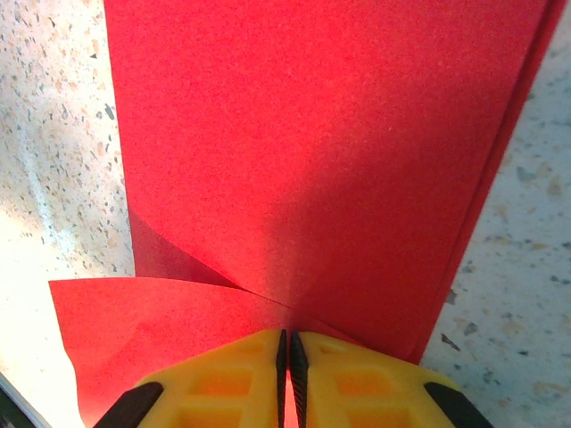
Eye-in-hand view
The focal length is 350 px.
> gripper axis vs the sheet seen at 312,160: inside 1 inch? Write 1 for yes and 0 for no.
0
> How far does the sheet seen at 312,160 lie from the point of view of this shot (inches)? Digits only.
2.9
